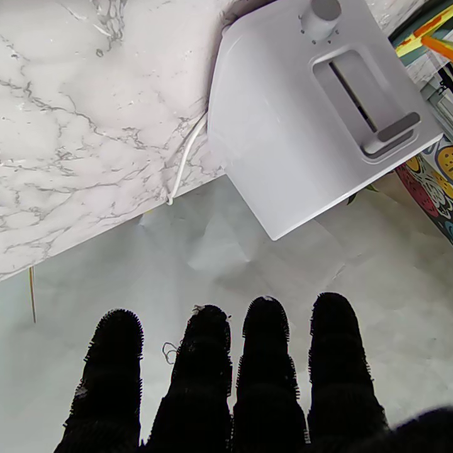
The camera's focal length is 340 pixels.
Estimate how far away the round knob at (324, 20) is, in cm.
24.8
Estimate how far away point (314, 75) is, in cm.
25.5
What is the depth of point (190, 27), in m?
0.255
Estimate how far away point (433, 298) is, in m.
1.014
